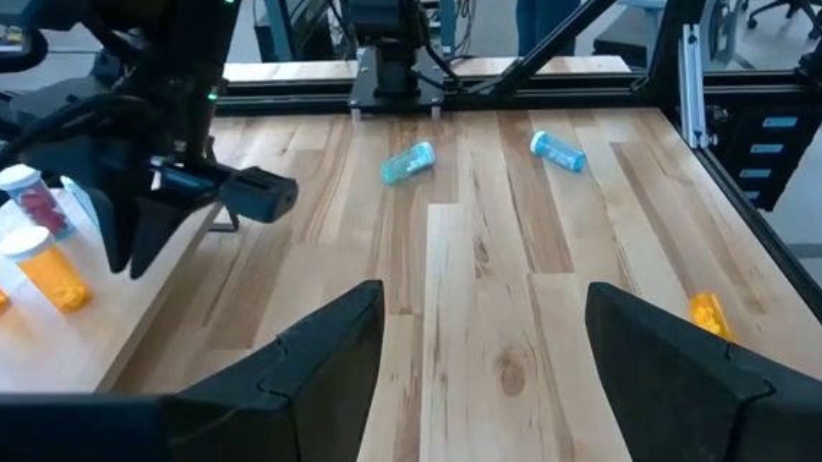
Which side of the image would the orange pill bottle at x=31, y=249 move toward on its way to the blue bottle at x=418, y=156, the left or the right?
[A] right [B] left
A
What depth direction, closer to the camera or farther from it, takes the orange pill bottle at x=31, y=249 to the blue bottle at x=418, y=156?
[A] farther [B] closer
A
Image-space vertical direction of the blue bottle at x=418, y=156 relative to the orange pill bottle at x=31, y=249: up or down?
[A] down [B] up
B
